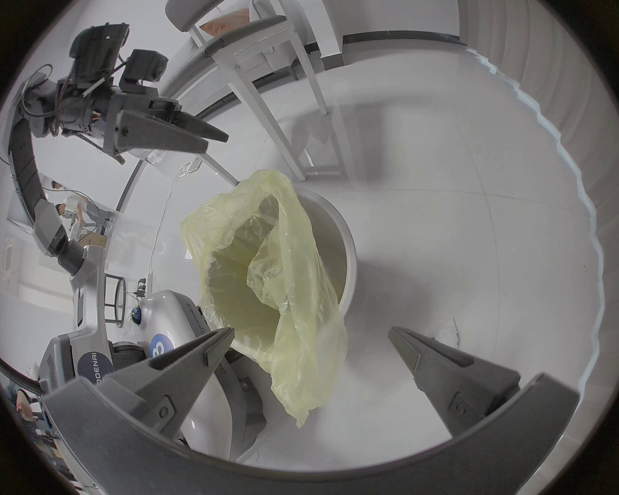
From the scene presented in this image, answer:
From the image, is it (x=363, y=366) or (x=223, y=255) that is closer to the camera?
(x=223, y=255)

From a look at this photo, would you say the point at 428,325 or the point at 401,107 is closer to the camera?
the point at 428,325

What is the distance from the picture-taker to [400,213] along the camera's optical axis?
1.276 feet

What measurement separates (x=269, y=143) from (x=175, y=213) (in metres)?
0.689

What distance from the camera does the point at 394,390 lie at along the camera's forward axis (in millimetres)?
279

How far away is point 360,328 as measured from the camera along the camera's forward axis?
1.151 ft

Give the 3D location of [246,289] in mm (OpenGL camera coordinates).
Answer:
(-102, -69, -260)

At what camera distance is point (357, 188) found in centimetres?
45.2

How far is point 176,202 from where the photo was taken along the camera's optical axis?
86.4cm

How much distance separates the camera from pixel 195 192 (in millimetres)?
795

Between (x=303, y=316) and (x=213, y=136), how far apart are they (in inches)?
8.79

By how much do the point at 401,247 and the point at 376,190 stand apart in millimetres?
175

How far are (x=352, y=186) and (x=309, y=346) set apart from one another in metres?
0.458

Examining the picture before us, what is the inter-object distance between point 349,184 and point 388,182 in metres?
0.114

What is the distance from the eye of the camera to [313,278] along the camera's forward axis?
9.1cm

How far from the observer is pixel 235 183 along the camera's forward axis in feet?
2.158

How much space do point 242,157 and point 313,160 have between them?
39.9 cm

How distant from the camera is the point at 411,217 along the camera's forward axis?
14.78 inches

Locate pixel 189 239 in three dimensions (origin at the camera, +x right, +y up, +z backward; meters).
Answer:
(-0.198, 0.014, -0.241)

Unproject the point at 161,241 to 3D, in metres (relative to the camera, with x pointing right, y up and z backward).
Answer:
(-0.902, 0.039, -0.818)

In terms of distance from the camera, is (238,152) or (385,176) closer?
(385,176)

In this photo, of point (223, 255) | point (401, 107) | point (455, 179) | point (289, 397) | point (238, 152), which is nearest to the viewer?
point (289, 397)

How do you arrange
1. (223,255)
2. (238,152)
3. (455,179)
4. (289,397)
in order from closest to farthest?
(289,397), (223,255), (455,179), (238,152)
